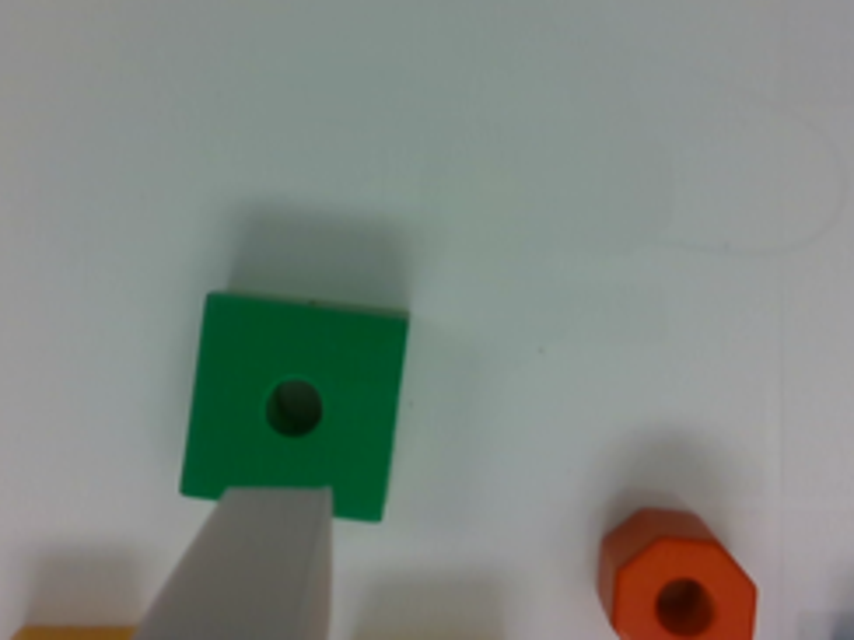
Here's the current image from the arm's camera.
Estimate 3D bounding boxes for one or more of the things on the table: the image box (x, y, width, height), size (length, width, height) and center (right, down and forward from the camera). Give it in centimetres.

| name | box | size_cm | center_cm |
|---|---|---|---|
| green square block | [182, 294, 228, 227] | [6.0, 6.0, 2.7] | [-3.9, 2.4, 32.9] |

